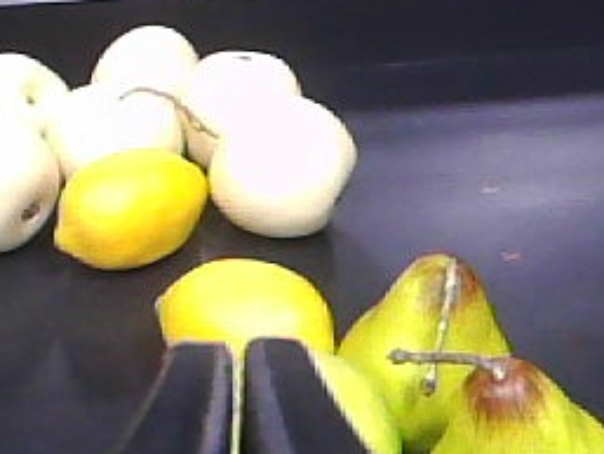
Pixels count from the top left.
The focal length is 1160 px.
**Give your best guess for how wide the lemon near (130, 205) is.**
0.081 m

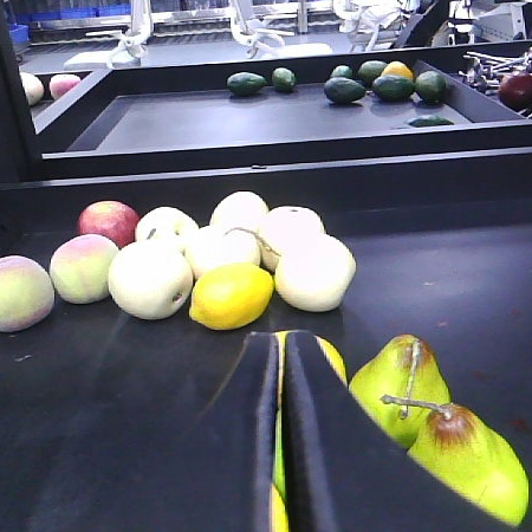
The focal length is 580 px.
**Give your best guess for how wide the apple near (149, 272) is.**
0.085 m

